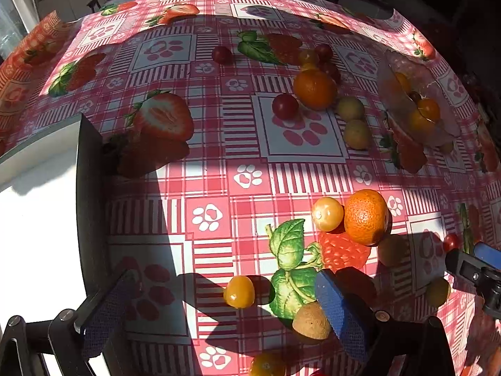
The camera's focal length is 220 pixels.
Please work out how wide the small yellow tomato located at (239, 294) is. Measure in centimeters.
2

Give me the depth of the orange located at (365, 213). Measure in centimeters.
11

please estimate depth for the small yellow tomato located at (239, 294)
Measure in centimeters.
11

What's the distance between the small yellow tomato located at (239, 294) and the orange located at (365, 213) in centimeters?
9

